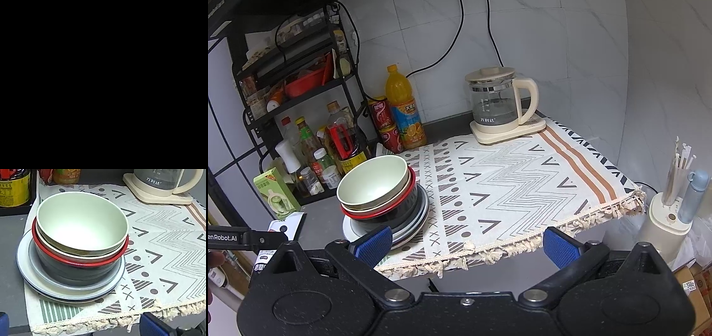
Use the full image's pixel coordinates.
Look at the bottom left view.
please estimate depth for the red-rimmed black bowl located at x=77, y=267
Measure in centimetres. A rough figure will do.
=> 35
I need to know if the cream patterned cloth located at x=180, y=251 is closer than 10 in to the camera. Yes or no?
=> no
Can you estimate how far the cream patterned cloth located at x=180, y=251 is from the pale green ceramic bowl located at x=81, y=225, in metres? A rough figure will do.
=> 0.29
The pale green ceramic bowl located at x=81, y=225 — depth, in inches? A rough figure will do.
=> 17
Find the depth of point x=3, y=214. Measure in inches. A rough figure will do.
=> 21
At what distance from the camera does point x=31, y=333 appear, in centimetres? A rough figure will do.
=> 38
